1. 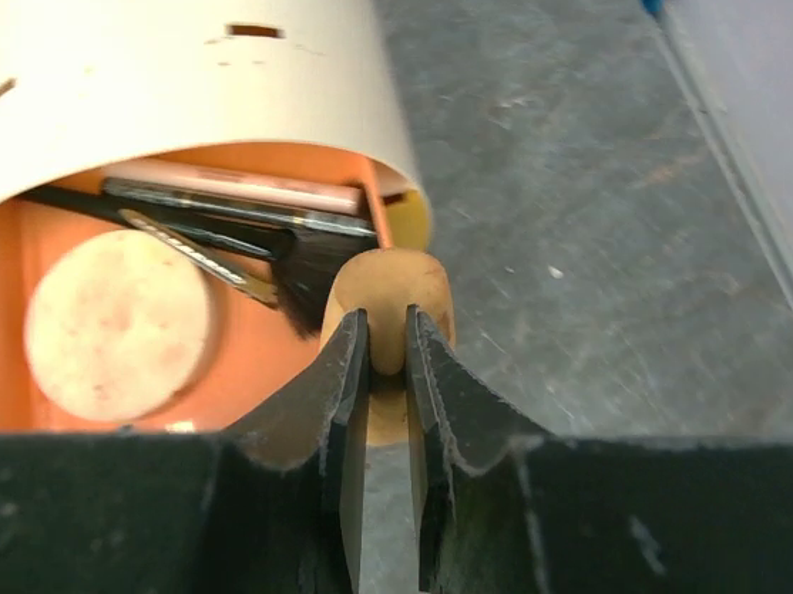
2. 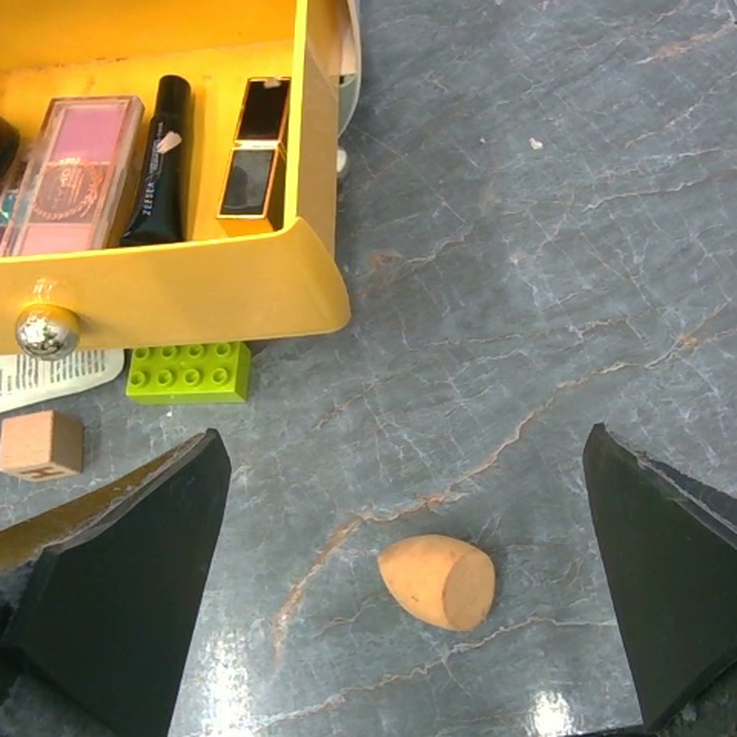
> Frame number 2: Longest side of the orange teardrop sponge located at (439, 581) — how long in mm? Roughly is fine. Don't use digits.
Fifty-six millimetres.
